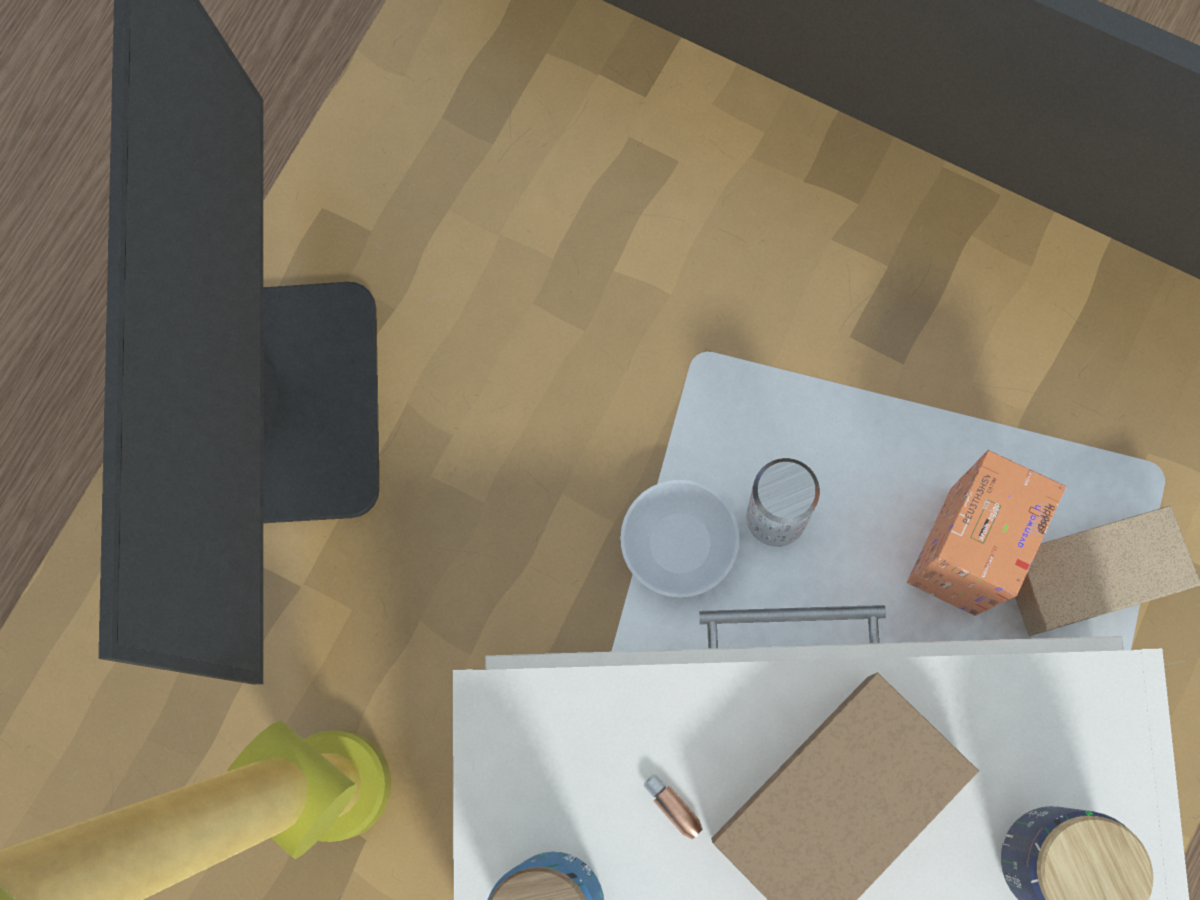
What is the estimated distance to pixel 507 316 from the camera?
1322mm

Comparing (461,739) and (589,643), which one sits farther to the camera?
(589,643)

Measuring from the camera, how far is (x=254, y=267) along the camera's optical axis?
48.21 inches

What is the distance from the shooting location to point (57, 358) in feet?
7.614

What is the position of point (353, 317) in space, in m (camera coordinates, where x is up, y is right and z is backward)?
(0.121, -0.225, -1.320)

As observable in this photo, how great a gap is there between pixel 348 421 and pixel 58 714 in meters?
0.361

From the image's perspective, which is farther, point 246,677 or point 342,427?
point 342,427

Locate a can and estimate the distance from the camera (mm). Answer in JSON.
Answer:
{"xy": [782, 501], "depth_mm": 1136}

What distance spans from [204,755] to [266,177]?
4.372 feet

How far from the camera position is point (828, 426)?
50.49 inches

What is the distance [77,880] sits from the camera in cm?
73.6

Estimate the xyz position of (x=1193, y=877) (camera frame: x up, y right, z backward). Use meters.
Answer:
(-0.608, 0.844, -2.055)

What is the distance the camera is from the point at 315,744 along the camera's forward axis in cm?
121.7

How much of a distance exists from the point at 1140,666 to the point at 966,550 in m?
0.149

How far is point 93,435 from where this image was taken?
229.0cm

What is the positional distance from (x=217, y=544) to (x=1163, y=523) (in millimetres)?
754

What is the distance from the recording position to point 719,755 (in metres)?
1.065

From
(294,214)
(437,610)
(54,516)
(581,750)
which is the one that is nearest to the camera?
(581,750)

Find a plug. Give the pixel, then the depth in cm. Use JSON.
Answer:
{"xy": [673, 807], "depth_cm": 104.3}
